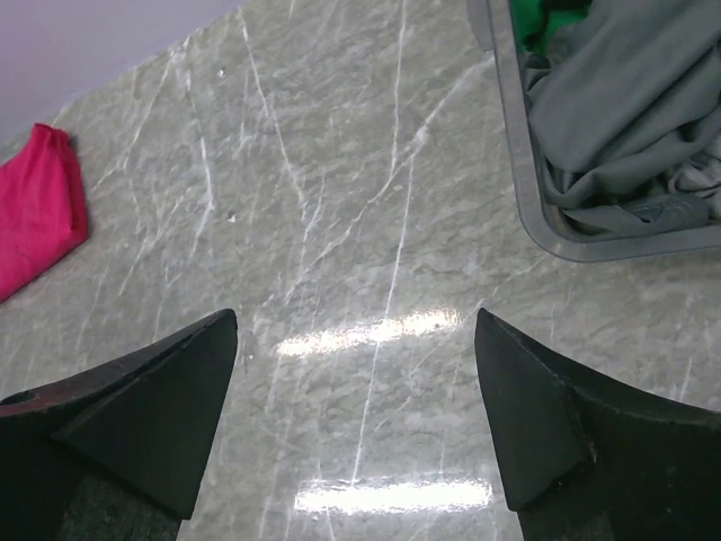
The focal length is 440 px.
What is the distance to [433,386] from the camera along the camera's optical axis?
0.379 m

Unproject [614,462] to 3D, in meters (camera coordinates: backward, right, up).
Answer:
(-0.065, 0.036, -0.029)

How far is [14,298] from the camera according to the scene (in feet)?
2.166

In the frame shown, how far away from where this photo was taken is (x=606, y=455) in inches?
2.64

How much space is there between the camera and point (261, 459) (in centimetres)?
43.6

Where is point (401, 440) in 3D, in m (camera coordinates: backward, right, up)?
(-0.382, 0.027, -0.148)

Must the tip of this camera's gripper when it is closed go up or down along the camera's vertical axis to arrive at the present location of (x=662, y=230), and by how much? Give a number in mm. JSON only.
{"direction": "up", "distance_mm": 40}

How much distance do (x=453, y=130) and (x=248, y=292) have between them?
268 mm

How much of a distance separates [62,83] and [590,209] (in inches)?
29.71

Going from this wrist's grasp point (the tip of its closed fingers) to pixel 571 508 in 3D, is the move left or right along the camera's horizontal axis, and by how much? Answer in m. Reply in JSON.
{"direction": "right", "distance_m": 0.042}

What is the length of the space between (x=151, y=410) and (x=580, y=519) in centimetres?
8.7

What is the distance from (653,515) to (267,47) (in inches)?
22.91

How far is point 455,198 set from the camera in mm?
400

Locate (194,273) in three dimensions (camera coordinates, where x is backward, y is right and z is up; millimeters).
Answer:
(-516, -205, -5)

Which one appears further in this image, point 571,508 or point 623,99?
point 623,99

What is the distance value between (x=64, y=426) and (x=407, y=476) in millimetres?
350

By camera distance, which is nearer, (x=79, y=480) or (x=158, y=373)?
(x=79, y=480)

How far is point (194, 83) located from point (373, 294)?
38.7cm

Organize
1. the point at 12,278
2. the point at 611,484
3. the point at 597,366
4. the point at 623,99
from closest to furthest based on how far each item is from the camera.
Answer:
the point at 611,484 < the point at 623,99 < the point at 597,366 < the point at 12,278

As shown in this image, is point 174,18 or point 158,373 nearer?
point 158,373

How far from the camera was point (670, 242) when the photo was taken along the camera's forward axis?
252mm

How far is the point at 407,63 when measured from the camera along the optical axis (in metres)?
0.446

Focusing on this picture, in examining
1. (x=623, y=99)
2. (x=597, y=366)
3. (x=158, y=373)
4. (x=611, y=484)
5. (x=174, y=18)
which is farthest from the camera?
(x=174, y=18)

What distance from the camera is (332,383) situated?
1.370 feet

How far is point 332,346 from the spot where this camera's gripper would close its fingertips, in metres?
0.283

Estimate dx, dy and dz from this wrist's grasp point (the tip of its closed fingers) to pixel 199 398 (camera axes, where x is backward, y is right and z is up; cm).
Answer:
(2.9, -4.1, -1.7)

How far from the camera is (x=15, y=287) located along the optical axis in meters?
0.641
